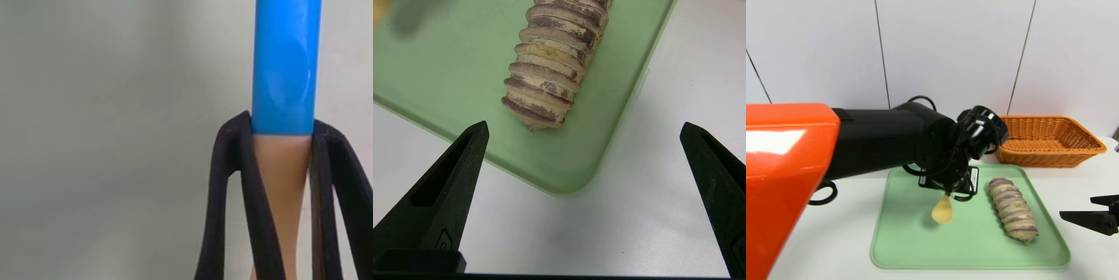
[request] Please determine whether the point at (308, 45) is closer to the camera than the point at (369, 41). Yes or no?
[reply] Yes
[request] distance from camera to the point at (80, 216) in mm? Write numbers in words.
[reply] One hundred ninety-seven millimetres
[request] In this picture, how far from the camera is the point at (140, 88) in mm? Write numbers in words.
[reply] One hundred ninety-one millimetres
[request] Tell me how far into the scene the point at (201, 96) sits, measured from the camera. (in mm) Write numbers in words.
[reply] One hundred eighty-eight millimetres
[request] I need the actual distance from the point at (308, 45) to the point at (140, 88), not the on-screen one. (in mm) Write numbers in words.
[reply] Eighty-five millimetres
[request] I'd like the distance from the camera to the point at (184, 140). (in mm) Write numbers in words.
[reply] One hundred ninety millimetres
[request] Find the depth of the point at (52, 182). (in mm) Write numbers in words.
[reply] One hundred ninety-seven millimetres
